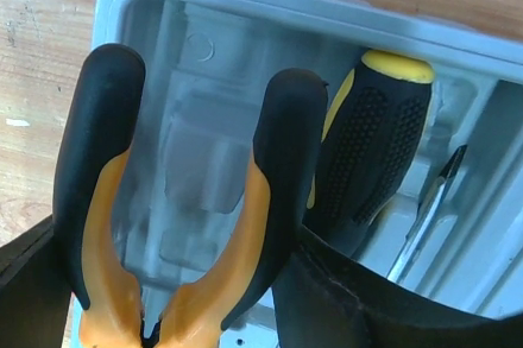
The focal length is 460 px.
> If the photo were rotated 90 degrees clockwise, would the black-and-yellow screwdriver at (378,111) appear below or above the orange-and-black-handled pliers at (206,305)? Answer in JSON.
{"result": "below"}
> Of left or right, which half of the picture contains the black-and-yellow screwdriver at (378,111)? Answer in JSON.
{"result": "right"}
